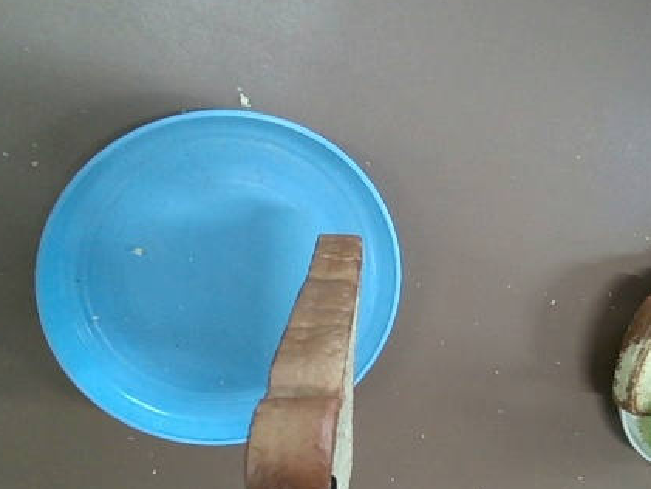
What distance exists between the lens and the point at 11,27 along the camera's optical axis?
0.946ft

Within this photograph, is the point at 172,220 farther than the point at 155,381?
No

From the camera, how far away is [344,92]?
336 millimetres

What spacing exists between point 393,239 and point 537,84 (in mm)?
130

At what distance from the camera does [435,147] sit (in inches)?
14.14

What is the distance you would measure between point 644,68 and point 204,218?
11.21 inches

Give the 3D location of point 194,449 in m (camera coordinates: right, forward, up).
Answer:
(-0.086, 0.384, -0.134)

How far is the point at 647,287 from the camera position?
43.3 cm

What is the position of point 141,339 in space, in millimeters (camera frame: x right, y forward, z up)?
(-106, 345, -55)

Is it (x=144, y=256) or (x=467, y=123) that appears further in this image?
(x=467, y=123)

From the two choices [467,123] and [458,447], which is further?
[458,447]

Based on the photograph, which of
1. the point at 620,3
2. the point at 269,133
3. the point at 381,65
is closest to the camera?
the point at 269,133

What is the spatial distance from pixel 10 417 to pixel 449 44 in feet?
1.093

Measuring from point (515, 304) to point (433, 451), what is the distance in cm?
12.5

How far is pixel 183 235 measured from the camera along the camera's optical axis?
0.333m

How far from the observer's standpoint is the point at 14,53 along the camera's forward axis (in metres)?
0.292

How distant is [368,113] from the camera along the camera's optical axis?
343 mm

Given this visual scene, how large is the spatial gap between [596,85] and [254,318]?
253 mm

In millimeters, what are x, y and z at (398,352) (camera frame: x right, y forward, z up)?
(49, 398, -72)

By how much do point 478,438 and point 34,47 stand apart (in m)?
0.380

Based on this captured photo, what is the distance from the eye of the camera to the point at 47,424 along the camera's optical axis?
0.354 m

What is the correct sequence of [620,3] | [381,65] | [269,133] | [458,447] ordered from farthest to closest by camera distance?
1. [458,447]
2. [620,3]
3. [381,65]
4. [269,133]

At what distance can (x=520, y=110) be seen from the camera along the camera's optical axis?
36.5cm
